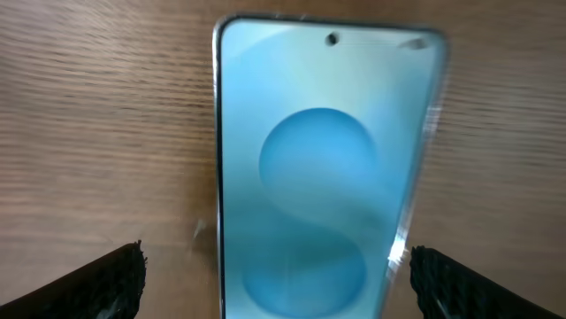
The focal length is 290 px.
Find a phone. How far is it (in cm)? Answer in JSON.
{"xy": [327, 87], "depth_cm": 9.0}
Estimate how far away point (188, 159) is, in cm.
10.7
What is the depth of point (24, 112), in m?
0.10
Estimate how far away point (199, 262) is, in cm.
12.4
